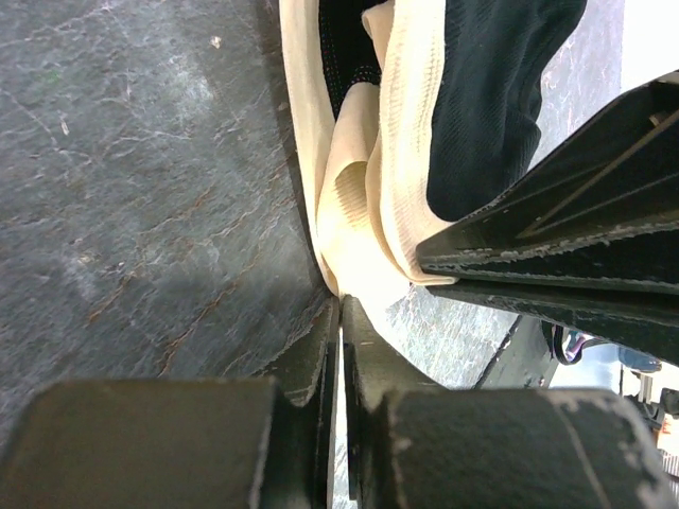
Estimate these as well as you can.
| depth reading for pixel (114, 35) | 9.0 centimeters |
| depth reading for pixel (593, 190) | 10.0 centimeters |
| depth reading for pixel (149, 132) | 9.8 centimeters |
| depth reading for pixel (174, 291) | 10.7 centimeters |
